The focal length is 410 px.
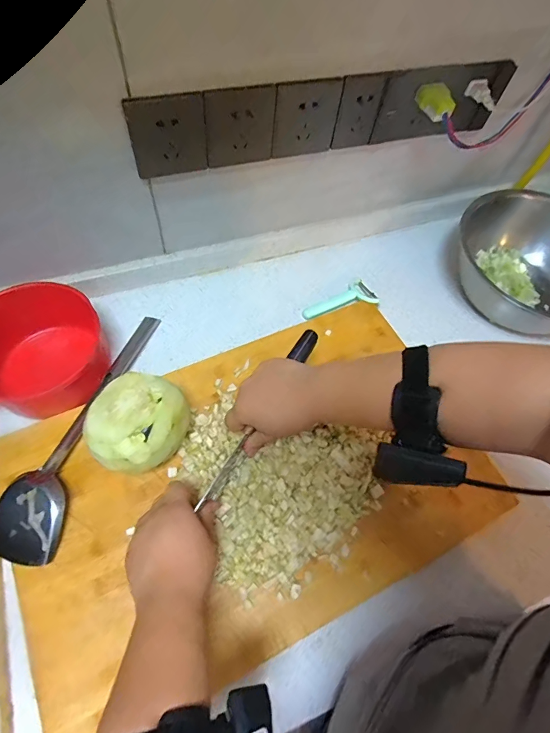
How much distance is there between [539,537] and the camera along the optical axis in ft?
1.667

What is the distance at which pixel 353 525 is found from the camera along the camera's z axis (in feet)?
1.552

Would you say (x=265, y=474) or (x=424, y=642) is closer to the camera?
(x=424, y=642)

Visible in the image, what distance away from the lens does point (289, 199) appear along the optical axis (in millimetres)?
643

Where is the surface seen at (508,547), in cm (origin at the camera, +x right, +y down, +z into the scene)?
(29.5, 22.9, 51.2)

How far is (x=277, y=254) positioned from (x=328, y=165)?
165 mm

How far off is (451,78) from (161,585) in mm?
690

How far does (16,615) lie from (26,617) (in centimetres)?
2.3

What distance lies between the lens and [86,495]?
0.473 metres

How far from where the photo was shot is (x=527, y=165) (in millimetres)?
814

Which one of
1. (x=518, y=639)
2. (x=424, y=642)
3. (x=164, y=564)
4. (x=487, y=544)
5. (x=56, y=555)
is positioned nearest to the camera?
(x=518, y=639)

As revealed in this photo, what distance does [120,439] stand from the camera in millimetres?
416

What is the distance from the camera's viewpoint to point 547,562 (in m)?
0.498

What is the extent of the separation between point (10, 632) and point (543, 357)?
1.835 ft

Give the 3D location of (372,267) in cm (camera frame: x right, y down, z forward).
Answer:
(17.2, -17.4, 71.4)

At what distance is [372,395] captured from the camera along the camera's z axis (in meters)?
0.366

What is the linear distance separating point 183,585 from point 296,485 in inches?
7.35

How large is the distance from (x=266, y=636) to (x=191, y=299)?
46.4cm

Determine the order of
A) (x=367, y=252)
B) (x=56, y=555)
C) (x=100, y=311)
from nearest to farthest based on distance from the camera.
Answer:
(x=56, y=555) → (x=100, y=311) → (x=367, y=252)

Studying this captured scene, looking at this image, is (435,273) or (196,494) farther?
(435,273)

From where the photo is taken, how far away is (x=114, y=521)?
46.6 centimetres

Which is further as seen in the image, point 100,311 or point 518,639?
point 100,311

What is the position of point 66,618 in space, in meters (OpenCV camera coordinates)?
(-0.214, 0.259, 0.418)
